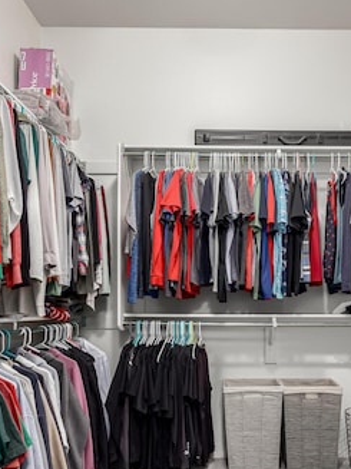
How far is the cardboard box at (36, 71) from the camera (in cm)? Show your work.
Opposite edges: (36, 48), (36, 89)
Physical size: about 23.6 cm
Size in the image = 89 - 48 = 41 px
Focal length: about 470 px
Depth = focal length * physical size / size in the image = 470 * 23.6 / 41 = 270.5 cm
